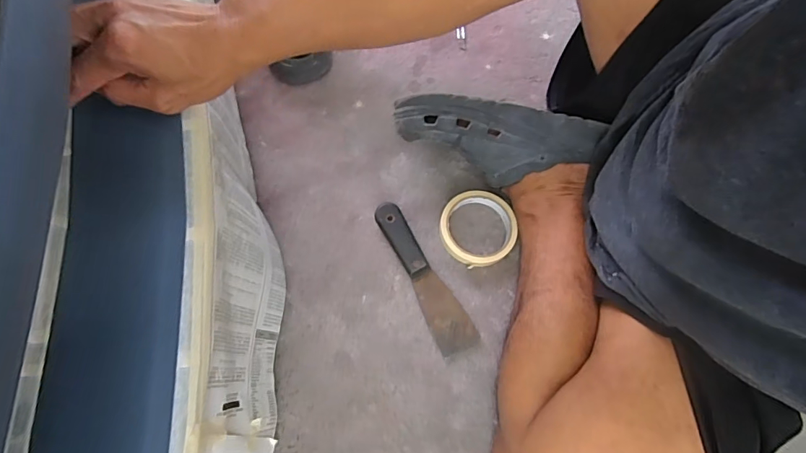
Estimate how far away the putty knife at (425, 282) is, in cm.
53.5
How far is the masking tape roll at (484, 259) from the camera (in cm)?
55.6
